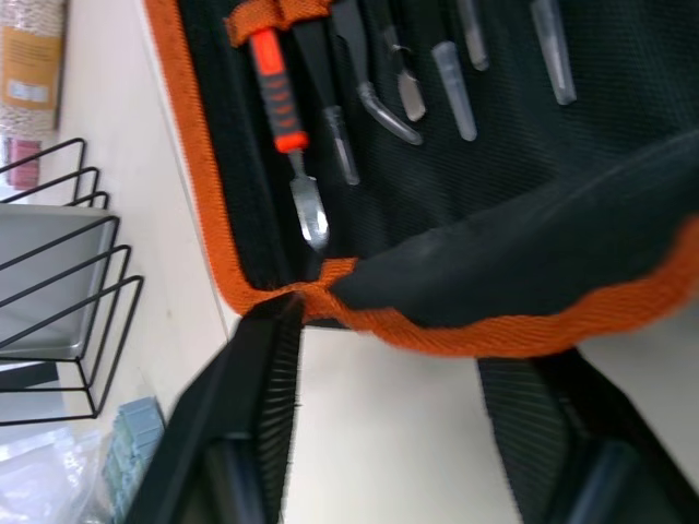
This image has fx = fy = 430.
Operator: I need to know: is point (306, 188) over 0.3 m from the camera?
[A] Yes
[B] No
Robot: [B] No
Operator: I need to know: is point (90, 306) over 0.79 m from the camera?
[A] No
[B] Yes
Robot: [A] No
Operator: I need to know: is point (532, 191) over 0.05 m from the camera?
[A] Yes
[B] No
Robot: [A] Yes
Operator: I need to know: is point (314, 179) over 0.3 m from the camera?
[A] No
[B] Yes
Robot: [A] No
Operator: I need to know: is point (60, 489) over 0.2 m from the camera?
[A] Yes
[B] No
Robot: [A] Yes
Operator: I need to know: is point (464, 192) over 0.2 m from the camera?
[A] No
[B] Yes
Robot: [A] No
